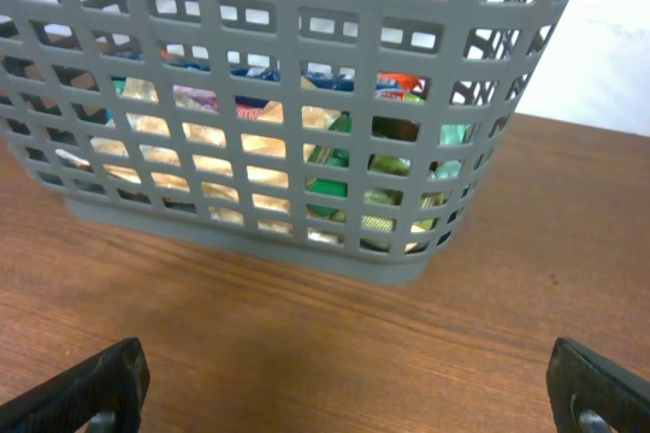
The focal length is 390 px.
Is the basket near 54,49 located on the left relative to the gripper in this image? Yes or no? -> yes
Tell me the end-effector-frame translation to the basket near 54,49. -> left: 6.2 inches, up: 2.6 inches, forward: 6.0 inches
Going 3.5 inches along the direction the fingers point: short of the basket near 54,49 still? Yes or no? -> yes
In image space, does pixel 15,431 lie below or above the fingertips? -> below
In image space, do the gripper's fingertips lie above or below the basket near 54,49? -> below
